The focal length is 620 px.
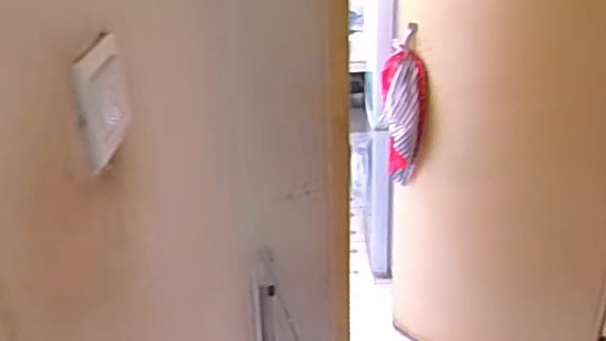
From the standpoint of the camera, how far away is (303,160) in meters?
1.296

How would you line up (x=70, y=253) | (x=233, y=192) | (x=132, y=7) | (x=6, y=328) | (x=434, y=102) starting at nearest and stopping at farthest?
(x=6, y=328), (x=70, y=253), (x=132, y=7), (x=233, y=192), (x=434, y=102)

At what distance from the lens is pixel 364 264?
2591 millimetres

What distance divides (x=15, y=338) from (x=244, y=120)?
0.941 meters

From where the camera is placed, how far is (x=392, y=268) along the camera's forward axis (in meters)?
2.374

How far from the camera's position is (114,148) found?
49.2 centimetres

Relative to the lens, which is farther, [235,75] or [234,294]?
[234,294]

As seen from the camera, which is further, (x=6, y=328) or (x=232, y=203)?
(x=232, y=203)

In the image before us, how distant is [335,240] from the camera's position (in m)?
1.445

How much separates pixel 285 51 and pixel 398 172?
0.871 metres

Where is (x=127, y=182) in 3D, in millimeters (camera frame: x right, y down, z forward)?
(-155, 10, 536)

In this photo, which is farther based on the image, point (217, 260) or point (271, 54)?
point (217, 260)

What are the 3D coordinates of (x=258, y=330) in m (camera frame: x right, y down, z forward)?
(-0.101, 0.367, 1.406)

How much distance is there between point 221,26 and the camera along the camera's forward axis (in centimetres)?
121.2

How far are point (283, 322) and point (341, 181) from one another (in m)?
0.347

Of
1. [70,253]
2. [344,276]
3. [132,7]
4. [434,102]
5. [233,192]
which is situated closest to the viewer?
[70,253]

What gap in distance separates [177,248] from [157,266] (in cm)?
5.9

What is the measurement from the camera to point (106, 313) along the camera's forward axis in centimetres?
50.8

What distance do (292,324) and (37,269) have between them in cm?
107.2

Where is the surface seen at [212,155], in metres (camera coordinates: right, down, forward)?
(-0.191, -0.033, 1.295)

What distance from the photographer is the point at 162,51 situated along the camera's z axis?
121.1 centimetres

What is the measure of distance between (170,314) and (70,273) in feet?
3.125

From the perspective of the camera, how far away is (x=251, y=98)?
1.255 m
